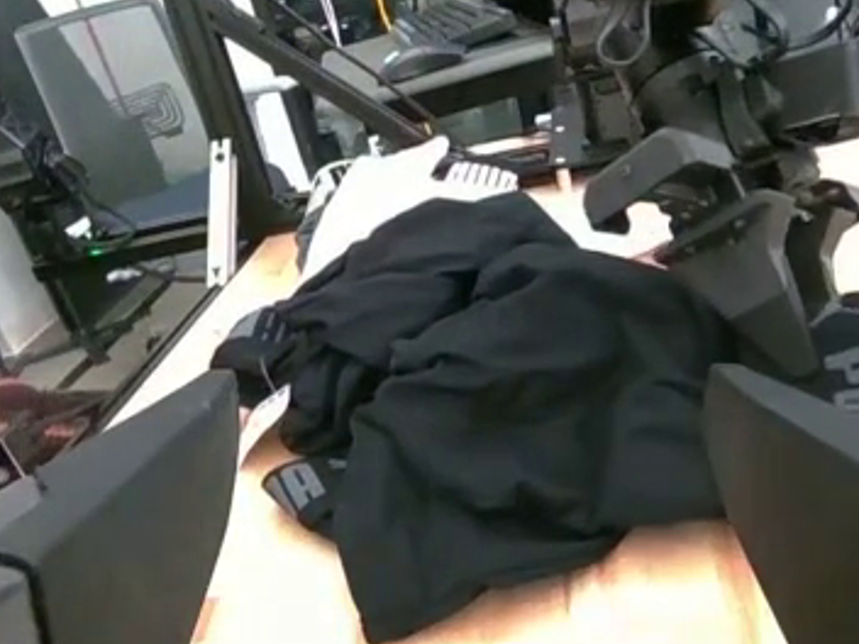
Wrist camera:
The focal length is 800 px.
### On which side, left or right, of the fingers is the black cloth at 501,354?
right

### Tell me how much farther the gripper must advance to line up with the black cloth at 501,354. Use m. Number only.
0.214

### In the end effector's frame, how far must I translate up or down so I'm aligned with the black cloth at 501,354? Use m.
0.102 down

